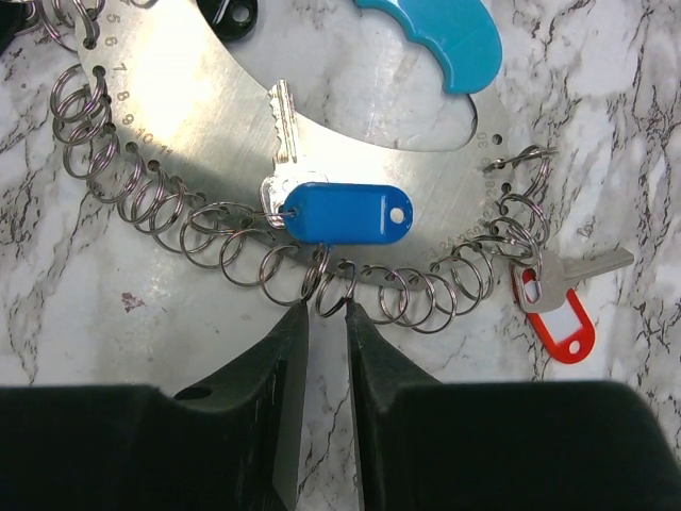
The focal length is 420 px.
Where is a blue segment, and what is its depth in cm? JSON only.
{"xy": [334, 213], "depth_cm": 15.2}
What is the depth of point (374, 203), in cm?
15.4
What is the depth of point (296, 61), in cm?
15.7
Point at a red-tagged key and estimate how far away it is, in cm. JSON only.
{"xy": [566, 330], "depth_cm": 17.4}
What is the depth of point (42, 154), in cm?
15.0
